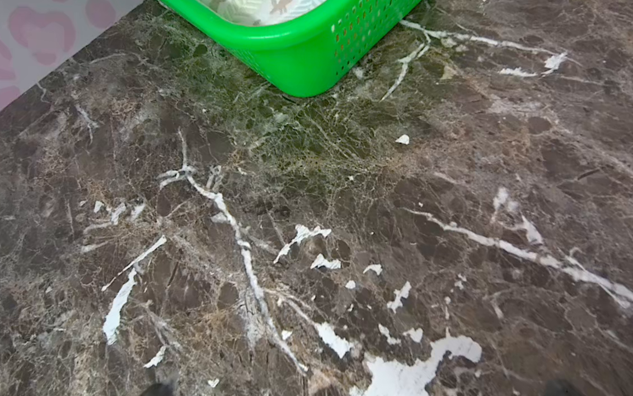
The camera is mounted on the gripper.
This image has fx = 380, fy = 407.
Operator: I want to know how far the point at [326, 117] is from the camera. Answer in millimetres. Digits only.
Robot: 323
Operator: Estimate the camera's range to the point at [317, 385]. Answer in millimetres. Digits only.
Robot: 234
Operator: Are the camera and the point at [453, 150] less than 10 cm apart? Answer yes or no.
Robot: no
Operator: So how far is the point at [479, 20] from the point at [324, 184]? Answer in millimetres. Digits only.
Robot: 206
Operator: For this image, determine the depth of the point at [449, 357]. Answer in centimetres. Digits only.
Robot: 22.0
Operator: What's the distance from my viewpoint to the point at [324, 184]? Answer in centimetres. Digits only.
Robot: 29.4
